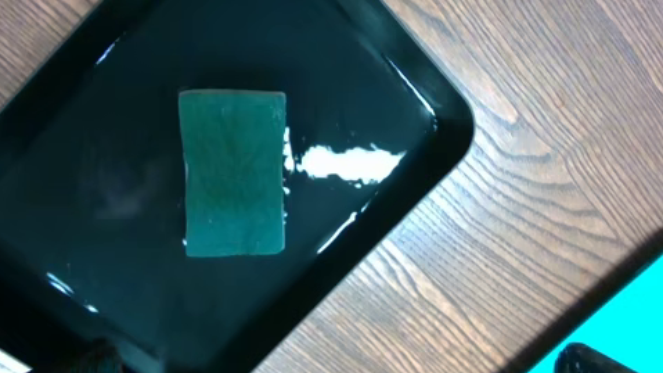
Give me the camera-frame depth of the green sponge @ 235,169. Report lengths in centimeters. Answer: about 25 cm
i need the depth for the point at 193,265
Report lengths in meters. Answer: about 0.29 m
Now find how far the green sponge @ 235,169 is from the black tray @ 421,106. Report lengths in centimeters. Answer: about 13 cm
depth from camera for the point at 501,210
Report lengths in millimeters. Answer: about 316 mm
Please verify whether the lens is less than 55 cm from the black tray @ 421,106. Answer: yes
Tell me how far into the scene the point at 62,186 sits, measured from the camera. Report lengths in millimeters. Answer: about 264 mm
